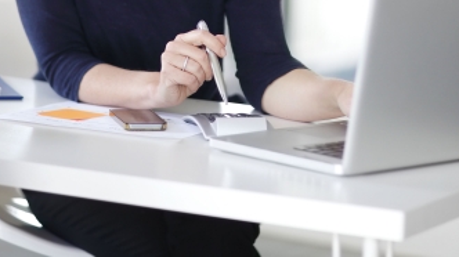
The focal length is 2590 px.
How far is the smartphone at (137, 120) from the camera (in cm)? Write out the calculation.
Opposite edges: (109, 112), (166, 128)
Actual size across the view ≈ 8.2 cm
Apparent size = √((166 − 109)² + (128 − 112)²) = 59 px
Distance = focal length × actual size ÷ apparent size = 2590 × 8.2 ÷ 59 = 360.0 cm
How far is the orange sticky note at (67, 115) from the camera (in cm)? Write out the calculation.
Opposite edges: (41, 111), (98, 117)
Actual size across the view ≈ 8.1 cm
Apparent size = √((98 − 41)² + (117 − 111)²) = 57 px
Distance = focal length × actual size ÷ apparent size = 2590 × 8.1 ÷ 57 = 368.1 cm
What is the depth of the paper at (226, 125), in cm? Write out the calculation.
Opposite edges: (184, 120), (265, 117)
Actual size across the view ≈ 11.1 cm
Apparent size = √((265 − 184)² + (120 − 117)²) = 81 px
Distance = focal length × actual size ÷ apparent size = 2590 × 11.1 ÷ 81 = 354.9 cm
